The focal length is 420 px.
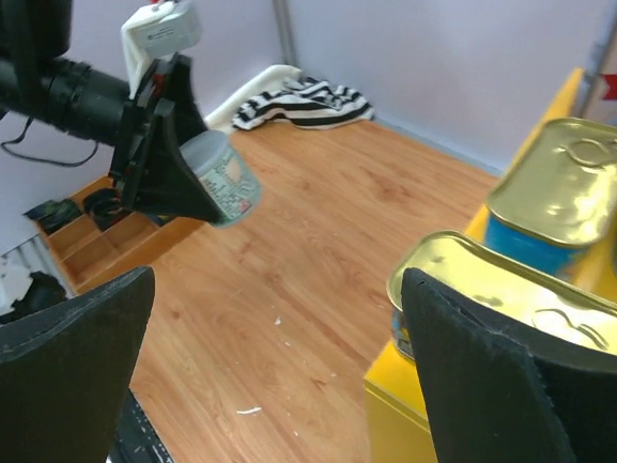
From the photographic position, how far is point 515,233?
0.703 feet

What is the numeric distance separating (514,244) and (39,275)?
61.6 centimetres

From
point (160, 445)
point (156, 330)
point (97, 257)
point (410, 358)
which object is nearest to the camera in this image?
point (410, 358)

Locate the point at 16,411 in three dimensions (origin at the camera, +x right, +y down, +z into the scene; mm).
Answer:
(-54, 34, 76)

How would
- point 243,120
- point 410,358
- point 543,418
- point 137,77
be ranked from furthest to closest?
point 243,120 → point 137,77 → point 410,358 → point 543,418

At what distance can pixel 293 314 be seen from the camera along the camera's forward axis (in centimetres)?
65.1

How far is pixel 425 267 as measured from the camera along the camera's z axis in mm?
201

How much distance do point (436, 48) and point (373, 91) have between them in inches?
8.26

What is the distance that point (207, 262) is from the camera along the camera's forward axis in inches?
29.40

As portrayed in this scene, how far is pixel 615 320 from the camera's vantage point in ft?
0.564

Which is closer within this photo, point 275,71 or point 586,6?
point 586,6

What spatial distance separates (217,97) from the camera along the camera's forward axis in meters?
1.000

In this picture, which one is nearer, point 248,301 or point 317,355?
point 317,355

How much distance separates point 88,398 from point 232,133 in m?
0.956

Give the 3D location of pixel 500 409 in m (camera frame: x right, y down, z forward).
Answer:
(0.037, 0.034, 0.081)

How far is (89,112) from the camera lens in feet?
1.026

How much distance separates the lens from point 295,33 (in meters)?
1.020

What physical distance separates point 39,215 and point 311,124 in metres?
0.604

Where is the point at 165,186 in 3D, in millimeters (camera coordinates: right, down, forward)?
(-119, -37, 342)

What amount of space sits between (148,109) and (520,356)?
31.2cm

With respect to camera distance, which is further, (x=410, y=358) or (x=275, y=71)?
(x=275, y=71)

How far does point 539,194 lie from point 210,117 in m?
0.883

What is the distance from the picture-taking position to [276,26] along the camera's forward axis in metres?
1.011
